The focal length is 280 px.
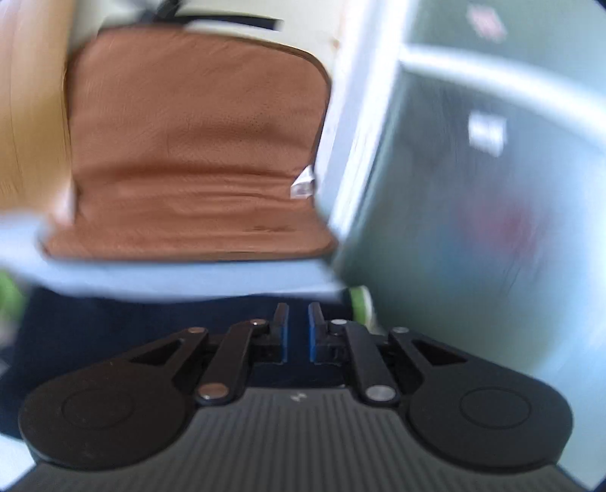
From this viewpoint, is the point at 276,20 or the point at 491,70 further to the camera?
the point at 276,20

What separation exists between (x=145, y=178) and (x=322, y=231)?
22.3 cm

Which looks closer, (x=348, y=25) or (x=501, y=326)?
(x=501, y=326)

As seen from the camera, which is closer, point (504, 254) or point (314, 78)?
point (504, 254)

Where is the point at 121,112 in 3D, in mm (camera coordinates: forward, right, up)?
(220, -194, 146)

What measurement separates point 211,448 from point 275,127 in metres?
0.317

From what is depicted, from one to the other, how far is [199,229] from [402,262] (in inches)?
9.29

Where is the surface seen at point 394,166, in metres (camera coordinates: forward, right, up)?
(0.295, 0.102, 0.096)

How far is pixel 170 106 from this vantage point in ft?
0.787

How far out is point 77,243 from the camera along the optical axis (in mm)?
249

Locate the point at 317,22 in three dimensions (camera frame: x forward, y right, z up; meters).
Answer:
(0.253, 0.017, 0.277)

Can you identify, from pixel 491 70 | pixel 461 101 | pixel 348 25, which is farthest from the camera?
pixel 348 25

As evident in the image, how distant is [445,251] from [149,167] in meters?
0.329

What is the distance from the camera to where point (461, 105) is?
20.7cm

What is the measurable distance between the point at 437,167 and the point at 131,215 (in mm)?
341

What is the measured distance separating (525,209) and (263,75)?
0.954ft

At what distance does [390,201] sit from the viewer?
1.013 feet

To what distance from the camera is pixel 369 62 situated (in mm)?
281

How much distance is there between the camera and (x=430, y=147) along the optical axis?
25.0 cm

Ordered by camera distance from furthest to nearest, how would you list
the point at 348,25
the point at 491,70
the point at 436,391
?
the point at 348,25 → the point at 491,70 → the point at 436,391

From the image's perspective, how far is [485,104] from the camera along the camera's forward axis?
0.610 feet

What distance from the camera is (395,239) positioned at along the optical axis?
31.3cm

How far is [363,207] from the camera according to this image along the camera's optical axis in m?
0.350
